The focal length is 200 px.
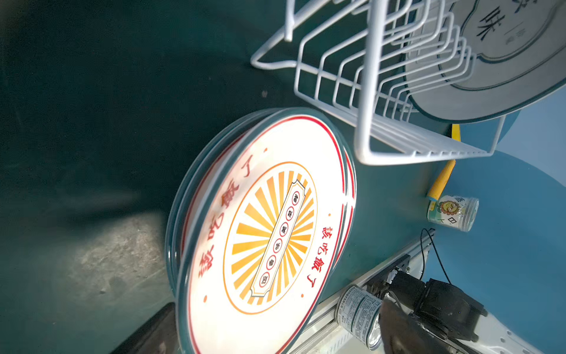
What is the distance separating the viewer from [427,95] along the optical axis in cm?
25.9

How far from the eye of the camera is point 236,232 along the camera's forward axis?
0.404 feet

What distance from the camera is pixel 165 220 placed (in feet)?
0.462

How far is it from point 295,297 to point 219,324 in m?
0.094

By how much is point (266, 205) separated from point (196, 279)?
6.2 centimetres

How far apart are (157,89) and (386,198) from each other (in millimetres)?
371

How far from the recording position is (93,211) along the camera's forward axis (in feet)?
0.381

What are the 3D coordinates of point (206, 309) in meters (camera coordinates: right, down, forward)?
(-0.042, 0.061, 0.116)

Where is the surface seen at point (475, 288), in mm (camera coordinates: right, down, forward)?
(599, 255, 597)

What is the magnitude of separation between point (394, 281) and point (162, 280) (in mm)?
477

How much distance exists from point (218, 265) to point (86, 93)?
109mm

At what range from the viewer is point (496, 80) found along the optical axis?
20.2cm

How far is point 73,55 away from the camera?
96 mm

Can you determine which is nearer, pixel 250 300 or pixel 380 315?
pixel 380 315

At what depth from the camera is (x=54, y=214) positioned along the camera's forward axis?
107mm

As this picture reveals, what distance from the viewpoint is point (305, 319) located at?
0.215 m

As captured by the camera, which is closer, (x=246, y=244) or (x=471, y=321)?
(x=246, y=244)

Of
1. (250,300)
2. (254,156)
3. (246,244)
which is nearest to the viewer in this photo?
(254,156)

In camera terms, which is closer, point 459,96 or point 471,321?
point 459,96

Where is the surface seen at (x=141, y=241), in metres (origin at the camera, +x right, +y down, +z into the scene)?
(-0.093, 0.028, 0.134)

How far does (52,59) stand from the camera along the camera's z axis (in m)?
0.093

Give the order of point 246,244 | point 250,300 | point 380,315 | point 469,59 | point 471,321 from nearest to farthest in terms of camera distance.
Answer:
1. point 380,315
2. point 246,244
3. point 250,300
4. point 469,59
5. point 471,321

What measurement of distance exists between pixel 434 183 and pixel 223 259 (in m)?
0.572
